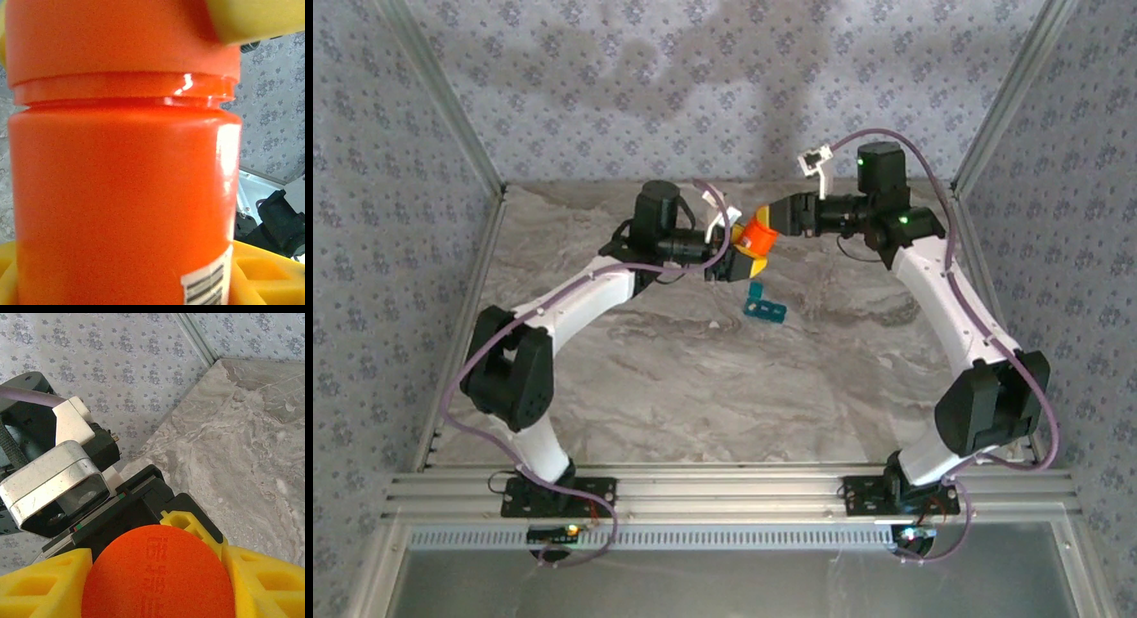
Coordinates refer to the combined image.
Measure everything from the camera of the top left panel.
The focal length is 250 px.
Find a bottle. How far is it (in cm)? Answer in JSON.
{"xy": [123, 190], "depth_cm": 4.8}
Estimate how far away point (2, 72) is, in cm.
65.1
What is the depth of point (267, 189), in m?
0.698
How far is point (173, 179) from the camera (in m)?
0.048
